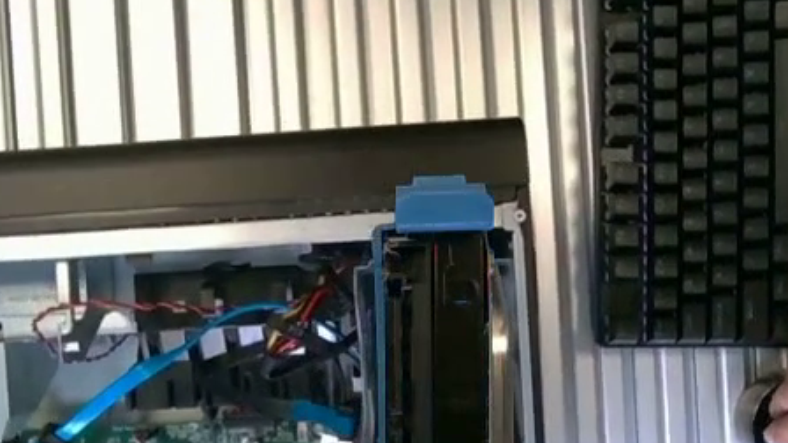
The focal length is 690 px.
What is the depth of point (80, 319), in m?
0.310
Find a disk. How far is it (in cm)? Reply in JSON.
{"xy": [435, 398], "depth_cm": 13.1}
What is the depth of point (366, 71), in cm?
46.1
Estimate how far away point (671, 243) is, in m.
0.420
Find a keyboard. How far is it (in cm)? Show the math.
Position in the image: (697, 102)
Opposite edges: (604, 111), (780, 113)
Span in pixels = √((780 - 604)² + (113 - 111)²) = 176 px
True span ≈ 10.9 cm
Depth = focal length · true span / span in pixels = 690 · 10.9 / 176 = 42.7 cm
